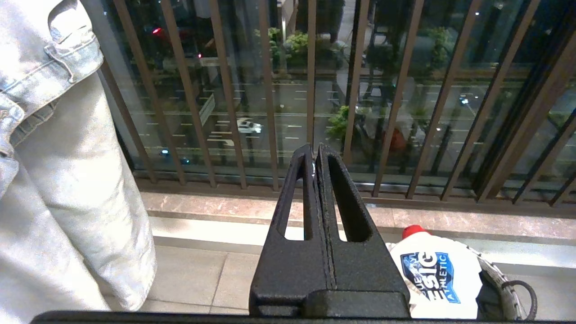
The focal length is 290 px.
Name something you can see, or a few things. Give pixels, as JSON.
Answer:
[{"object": "dark balcony railing bars", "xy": [310, 90]}]

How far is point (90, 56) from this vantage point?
0.414m

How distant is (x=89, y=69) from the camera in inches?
16.32
